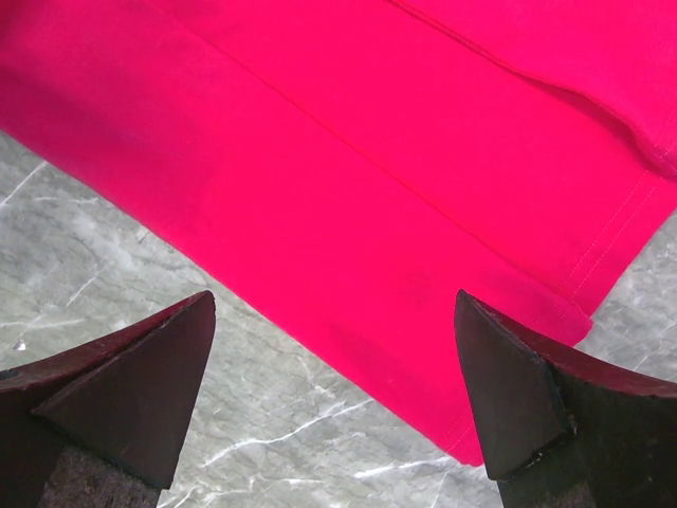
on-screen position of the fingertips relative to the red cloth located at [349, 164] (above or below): Below.
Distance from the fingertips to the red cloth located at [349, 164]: 4 inches.
